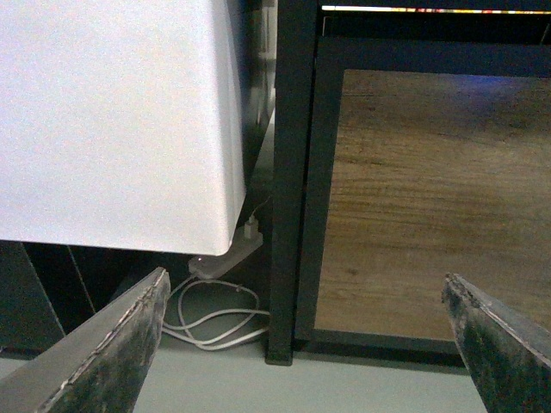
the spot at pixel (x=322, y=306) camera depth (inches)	22.9
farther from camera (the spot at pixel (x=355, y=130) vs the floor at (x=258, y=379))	floor at (x=258, y=379)
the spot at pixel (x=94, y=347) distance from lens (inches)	2.6
